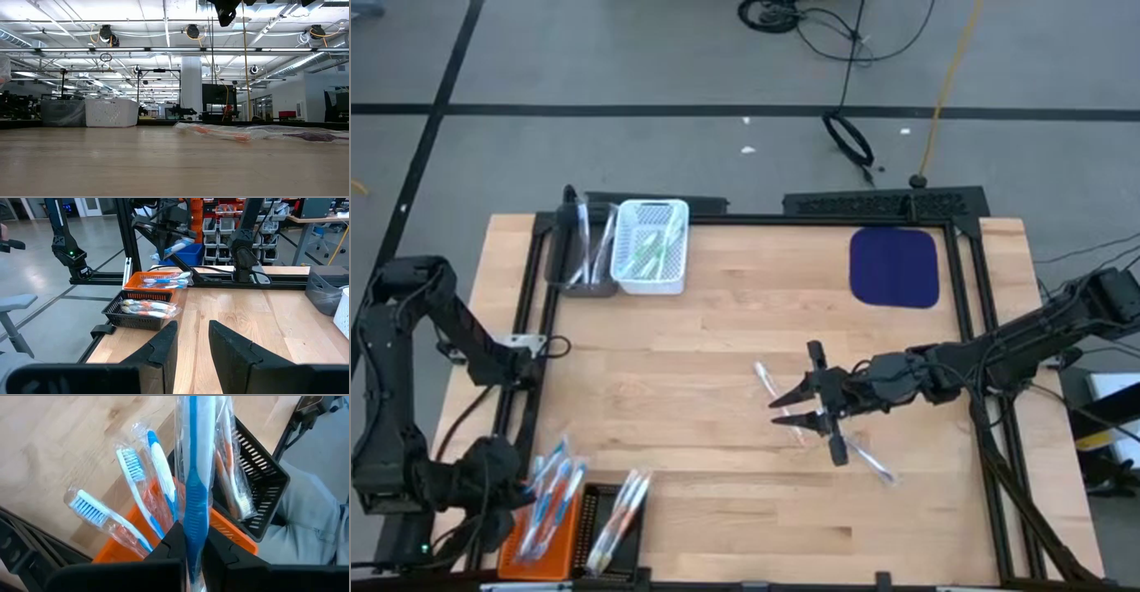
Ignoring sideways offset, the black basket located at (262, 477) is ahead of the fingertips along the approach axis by 16.6 centimetres.
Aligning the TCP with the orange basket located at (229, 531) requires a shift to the right.
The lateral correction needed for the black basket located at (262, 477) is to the right.
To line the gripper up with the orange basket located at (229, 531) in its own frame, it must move 5.4 centimetres down.
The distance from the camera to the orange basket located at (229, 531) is 20.5 centimetres.
